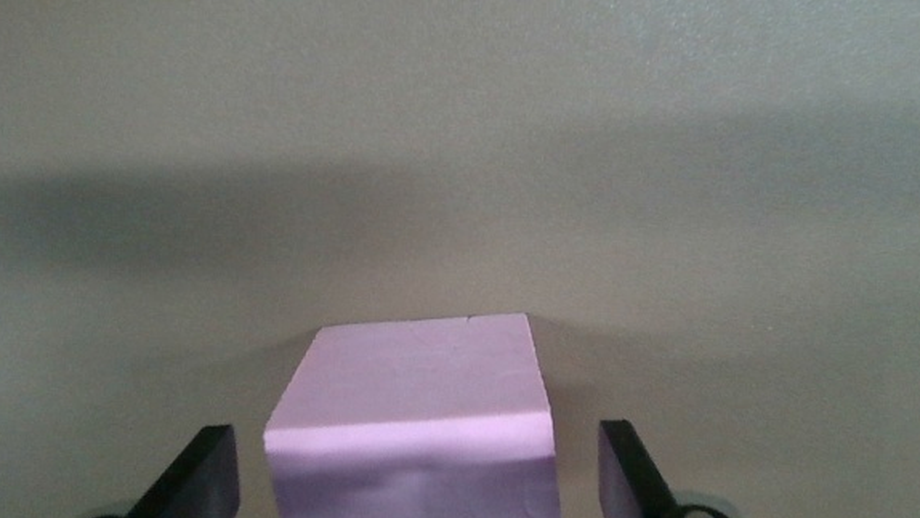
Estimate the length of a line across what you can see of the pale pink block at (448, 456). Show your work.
Physical size: about 5.8 cm
Endpoints: (270, 468), (554, 449)
Apparent size = sqrt((554 - 270)^2 + (468 - 449)^2) = 285 px
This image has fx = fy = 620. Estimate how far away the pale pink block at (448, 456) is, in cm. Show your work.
Depth = focal length * physical size / apparent size = 620 * 5.8 / 285 = 12.6 cm
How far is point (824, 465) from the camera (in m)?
0.190
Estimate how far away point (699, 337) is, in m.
0.183
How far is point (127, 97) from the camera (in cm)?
17.3
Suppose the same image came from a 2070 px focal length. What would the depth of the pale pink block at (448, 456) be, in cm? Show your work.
Depth = focal length * physical size / apparent size = 2070 * 5.8 / 285 = 42.1 cm
